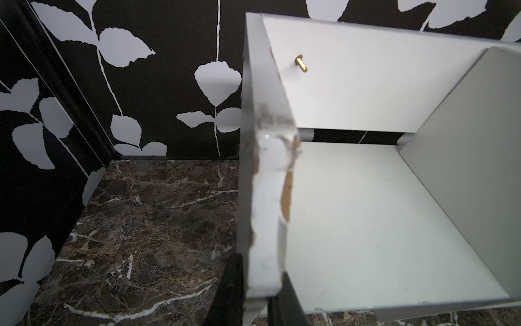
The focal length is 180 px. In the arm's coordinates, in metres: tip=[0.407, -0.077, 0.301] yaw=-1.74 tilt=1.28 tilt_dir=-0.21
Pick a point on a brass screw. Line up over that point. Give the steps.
Brass screw: at (299, 61)
Spot straight below the gripper: (256, 261)
Offset right in the image ~ 0.026 m
Offset up in the image ~ 0.108 m
Image right, in the arm's axes = (cos(yaw), sin(yaw)) = (cos(-1.74), sin(-1.74)) = (-0.168, -0.986)
Image up, in the arm's axes = (-sin(yaw), cos(yaw)) = (0.986, -0.168)
Move = offset right * image right + offset up * image up = 0.026 * (-0.168, -0.986) + 0.108 * (0.986, -0.168) = (0.102, -0.044) m
New position = tip + move = (0.407, -0.077) + (0.102, -0.044) = (0.509, -0.121) m
Length of the move = sqrt(0.102**2 + (-0.044)**2) = 0.111 m
Lined up before the move (within 0.02 m)? 0.111 >= 0.02, so no
